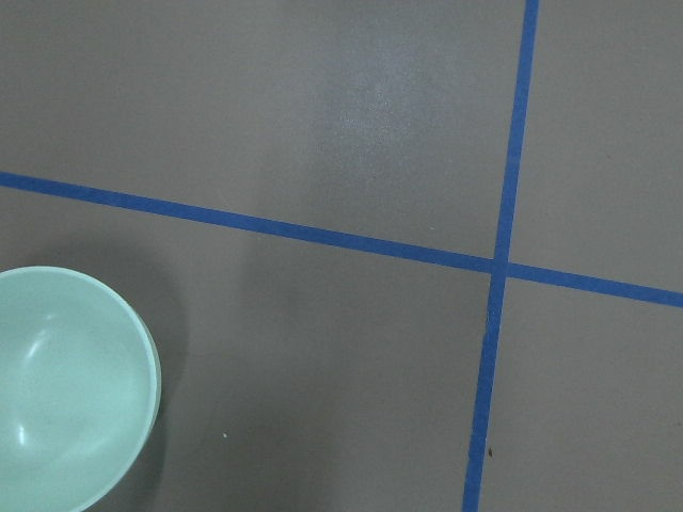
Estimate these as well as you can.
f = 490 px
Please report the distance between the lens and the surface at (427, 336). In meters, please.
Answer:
0.327 meters, roughly.
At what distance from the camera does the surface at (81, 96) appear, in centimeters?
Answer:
About 34.8 centimeters from the camera.
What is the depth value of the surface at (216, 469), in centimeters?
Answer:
30.9 centimeters, roughly.
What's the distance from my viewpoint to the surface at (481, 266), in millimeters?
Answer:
The surface at (481, 266) sits about 336 millimeters away.
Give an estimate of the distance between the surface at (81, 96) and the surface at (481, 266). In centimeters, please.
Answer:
Approximately 30.5 centimeters.
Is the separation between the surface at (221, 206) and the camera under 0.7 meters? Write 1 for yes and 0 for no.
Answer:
1
